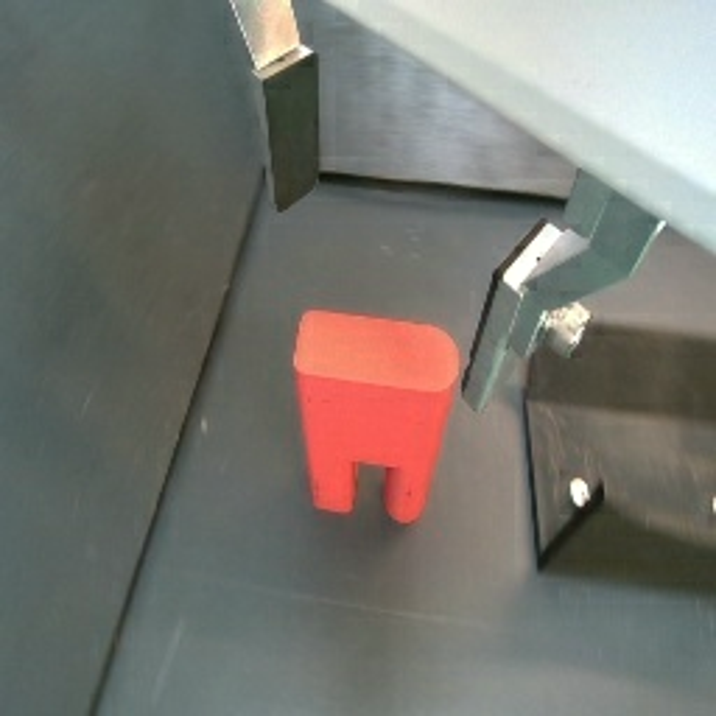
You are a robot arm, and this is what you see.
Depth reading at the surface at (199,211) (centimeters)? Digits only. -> 30.5
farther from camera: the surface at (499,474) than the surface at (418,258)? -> No.
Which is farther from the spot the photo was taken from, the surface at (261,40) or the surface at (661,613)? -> surface at (661,613)
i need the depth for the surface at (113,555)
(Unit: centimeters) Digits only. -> 21.6
